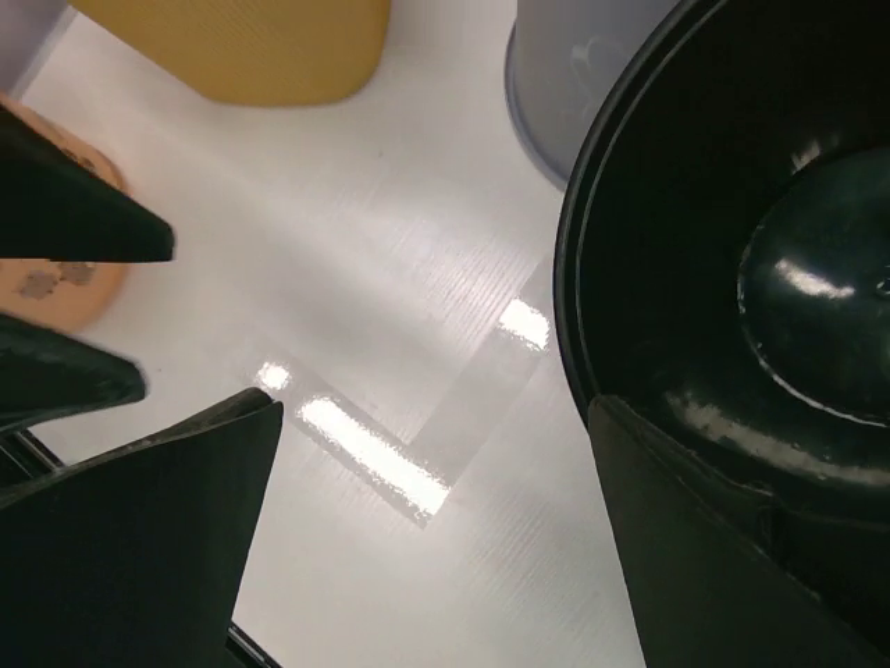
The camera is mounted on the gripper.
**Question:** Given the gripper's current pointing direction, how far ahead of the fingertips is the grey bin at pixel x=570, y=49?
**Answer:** 227mm

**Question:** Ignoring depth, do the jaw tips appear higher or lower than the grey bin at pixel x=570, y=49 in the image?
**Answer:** lower

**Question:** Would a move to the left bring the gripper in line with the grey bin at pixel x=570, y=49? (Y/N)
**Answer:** N

